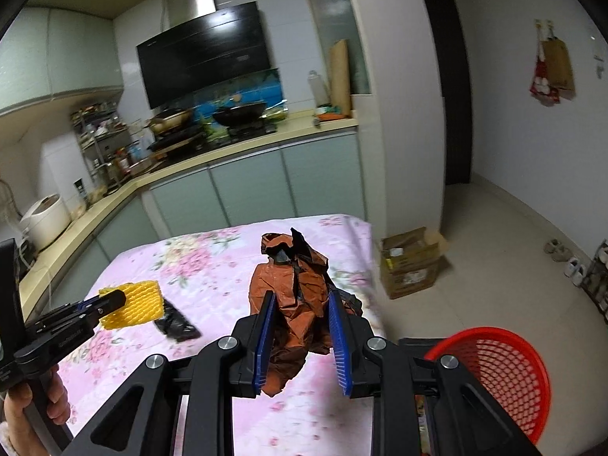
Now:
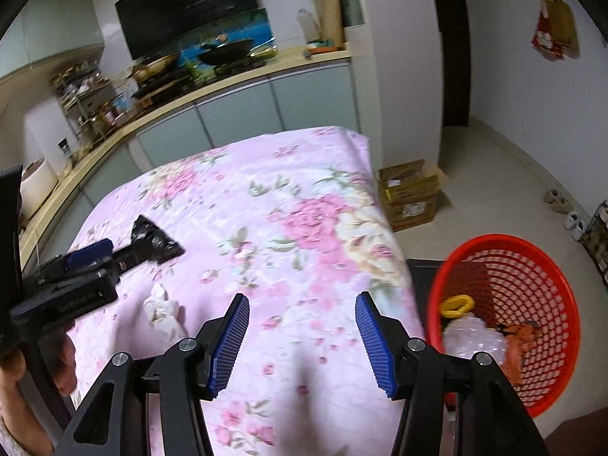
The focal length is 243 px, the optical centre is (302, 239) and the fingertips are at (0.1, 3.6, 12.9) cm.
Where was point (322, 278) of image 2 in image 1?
[320, 374]
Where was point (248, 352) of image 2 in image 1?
[258, 428]
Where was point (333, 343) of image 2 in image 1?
[325, 426]
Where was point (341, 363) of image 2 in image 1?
[331, 440]
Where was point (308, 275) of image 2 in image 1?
[308, 371]
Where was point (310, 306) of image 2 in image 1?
[308, 396]
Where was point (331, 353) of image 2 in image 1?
[323, 432]
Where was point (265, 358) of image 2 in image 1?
[272, 434]
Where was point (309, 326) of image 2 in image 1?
[307, 412]
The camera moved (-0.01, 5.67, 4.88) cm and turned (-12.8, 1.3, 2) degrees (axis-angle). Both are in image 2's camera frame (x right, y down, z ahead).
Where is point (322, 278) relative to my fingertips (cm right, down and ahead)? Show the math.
Same point in image 1: (320, 374)
Lens distortion: too large to triangulate
Depth ≈ 21.3 cm
Right of the camera = (x − centre x) × depth ÷ focal length = (322 − 302) × 21.3 ÷ 243 = 1.8 cm
Down from the camera = (y − centre y) × depth ÷ focal length = (278 − 239) × 21.3 ÷ 243 = 3.4 cm
From the fingertips = (right, down, depth) − fingertips = (1.8, 3.4, 21.3) − (0.1, 3.6, 12.9) = (1.7, -0.2, 8.4) cm
Between the fingers? no
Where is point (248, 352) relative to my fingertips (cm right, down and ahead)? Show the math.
Same point in image 1: (258, 428)
Lens distortion: too large to triangulate
Depth ≈ 18.1 cm
Right of the camera ≈ -4.4 cm
Down from the camera ≈ 9.3 cm
From the fingertips = (right, down, depth) − fingertips = (-4.4, 9.3, 18.1) − (0.1, 3.6, 12.9) = (-4.5, 5.7, 5.2) cm
Between the fingers? no
